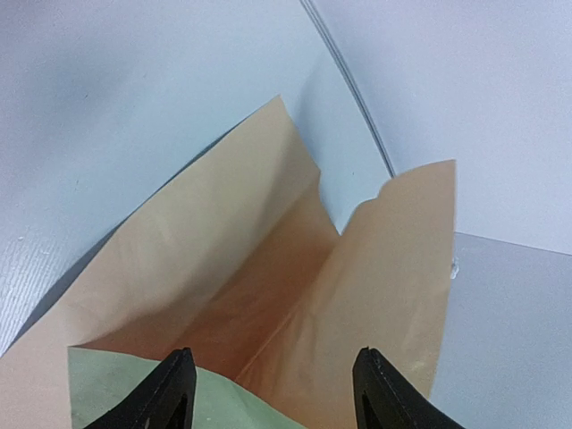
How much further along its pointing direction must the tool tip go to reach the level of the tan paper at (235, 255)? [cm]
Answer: 21.3 centimeters
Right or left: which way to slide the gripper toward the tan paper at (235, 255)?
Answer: left
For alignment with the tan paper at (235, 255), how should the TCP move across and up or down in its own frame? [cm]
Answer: left 4.8 centimeters, then down 10.0 centimeters
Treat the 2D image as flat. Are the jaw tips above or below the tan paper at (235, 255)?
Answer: below
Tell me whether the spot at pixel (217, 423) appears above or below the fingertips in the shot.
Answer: below
